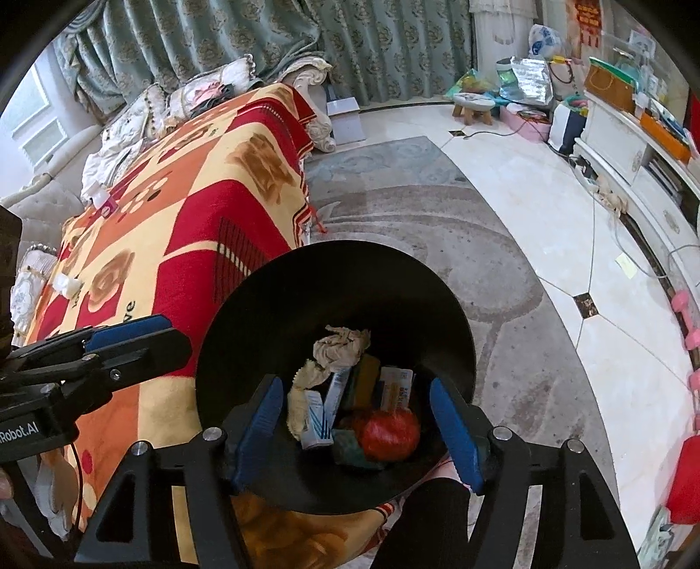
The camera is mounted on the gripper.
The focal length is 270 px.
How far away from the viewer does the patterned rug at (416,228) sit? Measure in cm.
84.7 centimeters

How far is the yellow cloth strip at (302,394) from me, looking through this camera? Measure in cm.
31.0 centimeters

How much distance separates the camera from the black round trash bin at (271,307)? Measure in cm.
24.8 centimeters

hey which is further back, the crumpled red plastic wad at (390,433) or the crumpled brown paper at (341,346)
the crumpled brown paper

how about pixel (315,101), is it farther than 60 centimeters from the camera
yes

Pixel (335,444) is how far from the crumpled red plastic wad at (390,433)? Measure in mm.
103 millimeters

